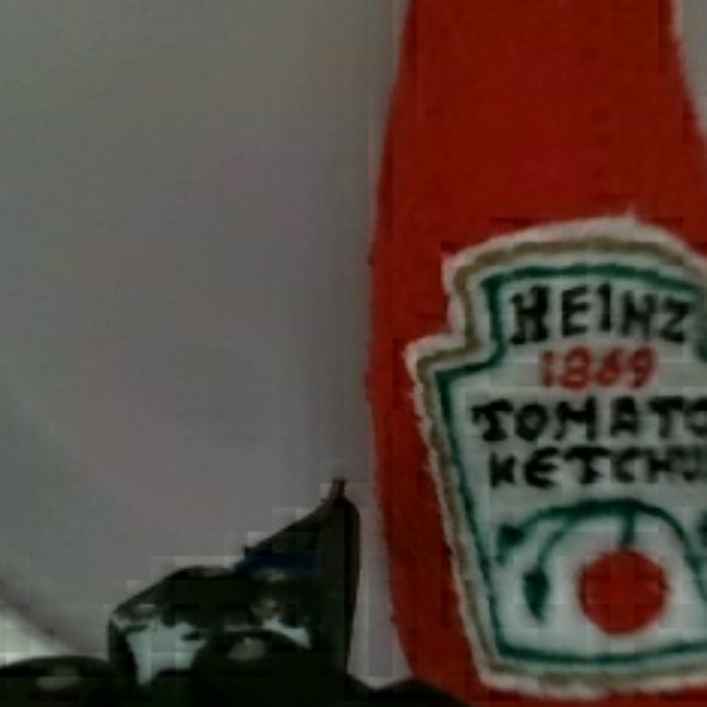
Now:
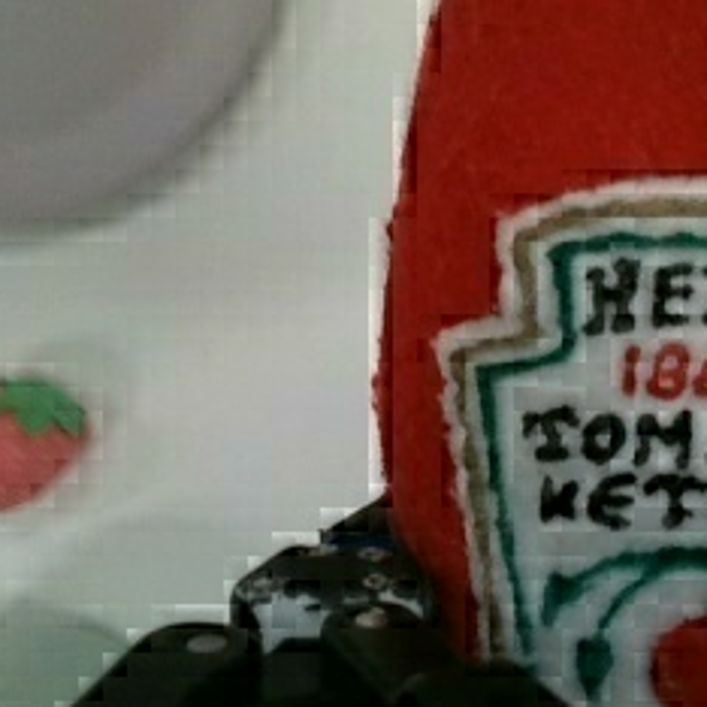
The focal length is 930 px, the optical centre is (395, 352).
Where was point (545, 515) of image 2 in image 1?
moved
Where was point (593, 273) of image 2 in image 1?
moved
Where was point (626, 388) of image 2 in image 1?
moved
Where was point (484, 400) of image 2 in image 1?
moved
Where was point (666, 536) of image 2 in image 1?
moved
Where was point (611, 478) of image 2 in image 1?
moved
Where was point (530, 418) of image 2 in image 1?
moved
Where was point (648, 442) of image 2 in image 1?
moved
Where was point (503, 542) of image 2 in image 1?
moved
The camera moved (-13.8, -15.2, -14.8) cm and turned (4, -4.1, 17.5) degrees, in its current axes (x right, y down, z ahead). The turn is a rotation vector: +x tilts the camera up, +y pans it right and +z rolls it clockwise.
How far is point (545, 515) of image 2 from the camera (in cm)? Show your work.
Match in image 1: it moved, so can't triangulate
Depth ≈ 12.3 cm
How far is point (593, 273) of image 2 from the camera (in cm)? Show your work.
Match in image 1: it moved, so can't triangulate
Depth ≈ 12.2 cm
